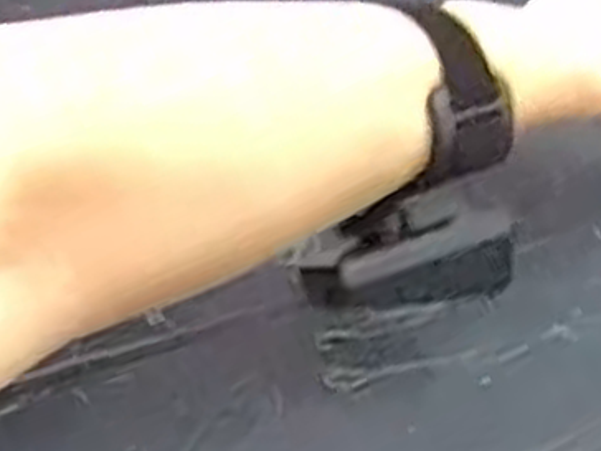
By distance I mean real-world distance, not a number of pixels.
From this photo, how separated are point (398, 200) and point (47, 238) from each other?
0.456 feet

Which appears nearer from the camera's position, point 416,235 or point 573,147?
point 416,235

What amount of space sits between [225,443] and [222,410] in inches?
0.44

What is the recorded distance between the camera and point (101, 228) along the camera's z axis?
1.028 feet

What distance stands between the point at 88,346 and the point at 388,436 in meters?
0.10

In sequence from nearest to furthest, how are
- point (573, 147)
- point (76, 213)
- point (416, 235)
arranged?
point (76, 213), point (416, 235), point (573, 147)

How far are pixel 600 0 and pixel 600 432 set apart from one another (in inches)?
6.46

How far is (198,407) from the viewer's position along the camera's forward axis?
1.362 ft

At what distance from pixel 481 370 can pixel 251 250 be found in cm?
12.0

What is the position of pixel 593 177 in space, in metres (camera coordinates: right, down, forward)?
(0.130, -0.021, 0.543)

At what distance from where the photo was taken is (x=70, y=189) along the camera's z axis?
302 millimetres

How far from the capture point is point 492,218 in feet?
1.40

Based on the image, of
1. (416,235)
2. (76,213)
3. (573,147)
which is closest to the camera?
(76,213)

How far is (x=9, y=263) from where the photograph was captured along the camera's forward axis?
29.4 centimetres

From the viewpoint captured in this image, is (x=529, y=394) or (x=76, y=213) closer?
(x=76, y=213)

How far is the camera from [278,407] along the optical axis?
417 mm

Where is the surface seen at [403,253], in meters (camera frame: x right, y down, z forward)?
(0.034, 0.009, 0.410)

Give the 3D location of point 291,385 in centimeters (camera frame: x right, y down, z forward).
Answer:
(-0.2, 5.3, 42.0)

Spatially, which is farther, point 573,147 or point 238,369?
point 573,147

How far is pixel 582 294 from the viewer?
47.3 centimetres

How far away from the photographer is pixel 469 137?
1.292 feet

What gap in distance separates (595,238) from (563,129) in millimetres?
65

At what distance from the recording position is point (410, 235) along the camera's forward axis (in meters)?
0.41
